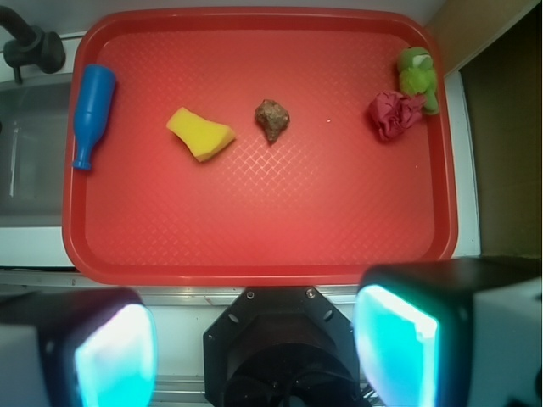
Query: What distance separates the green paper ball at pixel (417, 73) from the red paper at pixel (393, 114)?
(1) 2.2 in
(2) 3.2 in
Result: (1) 2.2 in
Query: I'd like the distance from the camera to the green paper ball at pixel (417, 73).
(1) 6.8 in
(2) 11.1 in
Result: (2) 11.1 in
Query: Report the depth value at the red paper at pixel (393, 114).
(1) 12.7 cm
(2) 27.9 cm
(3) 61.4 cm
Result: (2) 27.9 cm
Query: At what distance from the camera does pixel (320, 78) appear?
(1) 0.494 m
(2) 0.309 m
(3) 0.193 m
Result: (2) 0.309 m
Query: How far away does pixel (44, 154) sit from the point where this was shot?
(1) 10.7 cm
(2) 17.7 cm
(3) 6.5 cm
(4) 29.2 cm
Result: (4) 29.2 cm
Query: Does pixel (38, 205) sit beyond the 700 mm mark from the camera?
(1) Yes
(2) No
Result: (2) No
